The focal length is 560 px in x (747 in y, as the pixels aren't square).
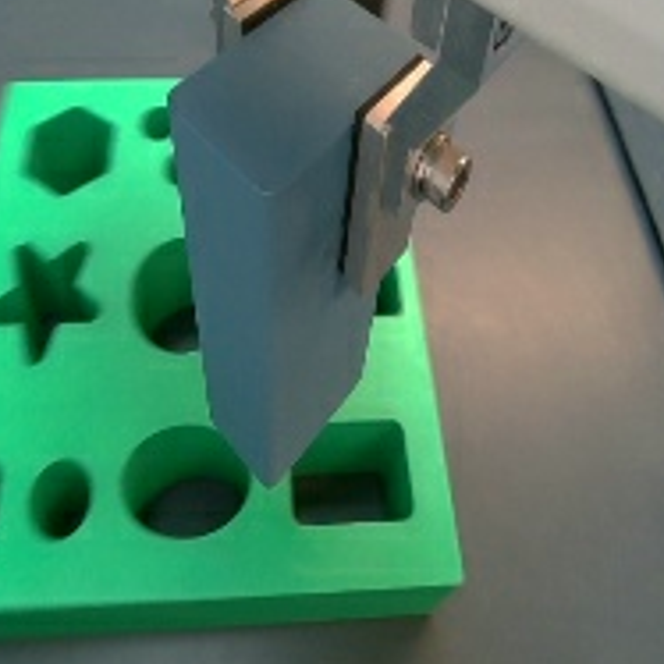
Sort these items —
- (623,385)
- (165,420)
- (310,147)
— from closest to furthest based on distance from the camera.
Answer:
(310,147) → (165,420) → (623,385)

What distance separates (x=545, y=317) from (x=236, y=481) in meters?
0.200

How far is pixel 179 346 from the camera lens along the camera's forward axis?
12.14 inches

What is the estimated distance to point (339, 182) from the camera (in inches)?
4.68

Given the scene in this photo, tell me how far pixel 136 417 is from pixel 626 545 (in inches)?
9.76

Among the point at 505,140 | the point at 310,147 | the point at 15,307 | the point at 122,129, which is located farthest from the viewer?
the point at 505,140

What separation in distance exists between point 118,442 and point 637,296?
313 millimetres

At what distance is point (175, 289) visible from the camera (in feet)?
0.995

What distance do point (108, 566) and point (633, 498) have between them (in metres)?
0.264

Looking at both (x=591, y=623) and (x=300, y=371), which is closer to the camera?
(x=300, y=371)

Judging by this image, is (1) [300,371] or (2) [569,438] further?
(2) [569,438]

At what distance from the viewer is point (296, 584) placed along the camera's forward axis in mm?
221

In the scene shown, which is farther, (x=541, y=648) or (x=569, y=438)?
(x=569, y=438)

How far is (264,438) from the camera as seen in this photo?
0.537ft

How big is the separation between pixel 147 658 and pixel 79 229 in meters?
0.161

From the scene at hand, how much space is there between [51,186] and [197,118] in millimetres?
267

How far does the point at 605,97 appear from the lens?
0.434 m

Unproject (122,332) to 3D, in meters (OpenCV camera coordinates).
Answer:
(-0.099, 0.000, 0.255)

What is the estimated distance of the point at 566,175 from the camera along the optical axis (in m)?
0.396

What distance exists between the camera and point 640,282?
366 mm

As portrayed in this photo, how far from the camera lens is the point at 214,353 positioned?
0.518 ft

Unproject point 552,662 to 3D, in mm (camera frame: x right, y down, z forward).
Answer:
(102, 116, 270)

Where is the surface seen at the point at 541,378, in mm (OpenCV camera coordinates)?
(119, 20, 330)
